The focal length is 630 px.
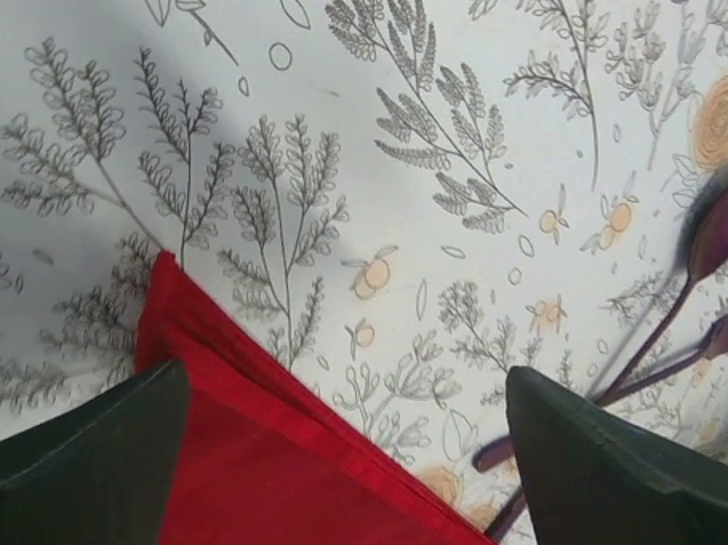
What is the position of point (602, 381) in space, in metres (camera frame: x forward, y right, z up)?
(0.283, 0.108, -0.049)

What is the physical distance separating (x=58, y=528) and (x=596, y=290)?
0.22m

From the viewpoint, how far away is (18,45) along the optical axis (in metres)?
0.12

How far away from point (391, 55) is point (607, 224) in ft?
0.40

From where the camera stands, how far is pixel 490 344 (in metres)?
0.23

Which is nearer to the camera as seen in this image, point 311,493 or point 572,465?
point 572,465

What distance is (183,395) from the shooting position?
0.490 feet

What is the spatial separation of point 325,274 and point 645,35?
142 millimetres

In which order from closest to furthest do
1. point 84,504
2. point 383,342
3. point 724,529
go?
point 724,529
point 84,504
point 383,342

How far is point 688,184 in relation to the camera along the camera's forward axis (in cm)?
26.7

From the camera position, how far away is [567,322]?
25.2 centimetres

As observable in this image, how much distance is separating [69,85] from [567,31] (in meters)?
0.15

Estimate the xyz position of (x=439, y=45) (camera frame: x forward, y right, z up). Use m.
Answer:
(0.176, 0.021, 0.063)

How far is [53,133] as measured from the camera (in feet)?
0.43

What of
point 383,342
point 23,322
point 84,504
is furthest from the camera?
point 383,342

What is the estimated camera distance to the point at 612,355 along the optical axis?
0.28 meters

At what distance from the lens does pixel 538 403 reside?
0.413ft

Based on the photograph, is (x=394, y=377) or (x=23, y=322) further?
(x=394, y=377)

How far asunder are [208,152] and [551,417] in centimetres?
9.7

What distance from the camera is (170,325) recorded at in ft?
0.52

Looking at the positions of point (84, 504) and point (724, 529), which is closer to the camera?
point (724, 529)

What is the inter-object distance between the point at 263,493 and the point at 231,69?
12.4 cm

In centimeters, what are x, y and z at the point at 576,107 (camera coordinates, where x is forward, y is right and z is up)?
(21.4, 7.1, 5.5)
